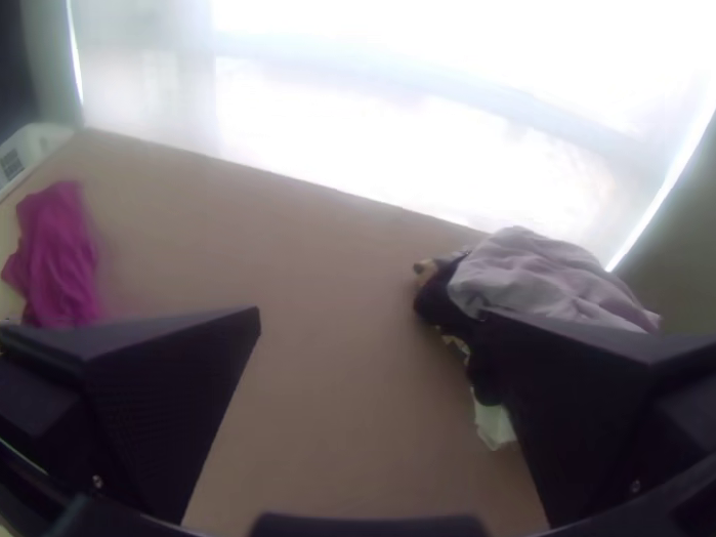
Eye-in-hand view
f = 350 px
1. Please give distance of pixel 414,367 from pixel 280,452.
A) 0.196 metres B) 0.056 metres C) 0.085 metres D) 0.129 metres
A)
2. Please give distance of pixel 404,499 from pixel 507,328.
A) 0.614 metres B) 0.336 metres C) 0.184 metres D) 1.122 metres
B)
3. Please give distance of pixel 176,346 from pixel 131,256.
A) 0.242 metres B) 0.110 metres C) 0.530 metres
C)
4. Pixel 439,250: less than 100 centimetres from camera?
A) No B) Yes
B)
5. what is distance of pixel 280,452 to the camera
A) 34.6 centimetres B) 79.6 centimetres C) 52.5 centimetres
A)
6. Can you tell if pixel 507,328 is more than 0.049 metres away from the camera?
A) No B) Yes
B)
